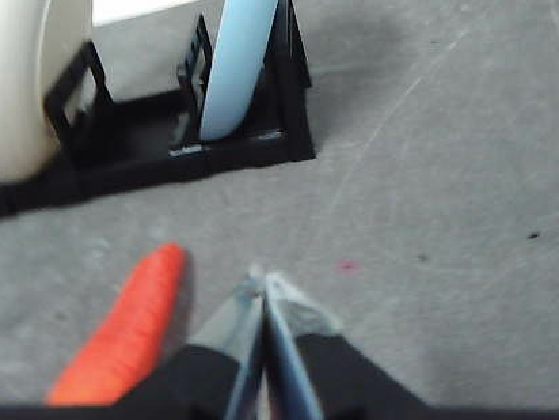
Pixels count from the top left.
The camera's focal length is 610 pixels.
sideways + vertical offset from gripper axis to the carrot
[A] 6 centimetres right, 9 centimetres up
[B] 6 centimetres left, 9 centimetres down
[C] 6 centimetres right, 9 centimetres down
[D] 6 centimetres left, 9 centimetres up

[B] 6 centimetres left, 9 centimetres down

From the tips of the fingers, how far forward along the approach axis is the carrot?
[A] 9 centimetres
[B] 6 centimetres
[C] 4 centimetres

[A] 9 centimetres

